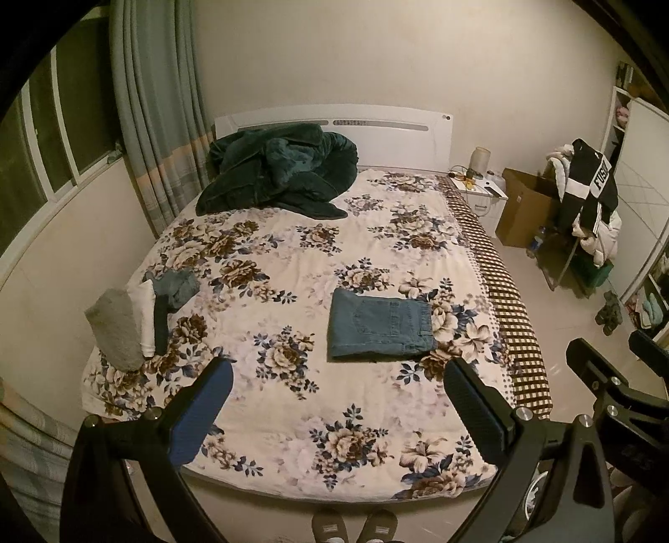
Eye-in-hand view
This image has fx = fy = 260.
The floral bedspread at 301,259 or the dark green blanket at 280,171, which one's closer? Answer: The floral bedspread.
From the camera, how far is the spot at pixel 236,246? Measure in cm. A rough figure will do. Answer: 107 centimetres.
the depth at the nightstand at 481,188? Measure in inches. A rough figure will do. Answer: 67 inches.
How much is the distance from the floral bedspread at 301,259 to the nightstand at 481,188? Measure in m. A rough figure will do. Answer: 1.58 metres.
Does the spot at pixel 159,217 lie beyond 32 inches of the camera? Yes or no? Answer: Yes.
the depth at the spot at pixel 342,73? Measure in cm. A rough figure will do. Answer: 134 centimetres.
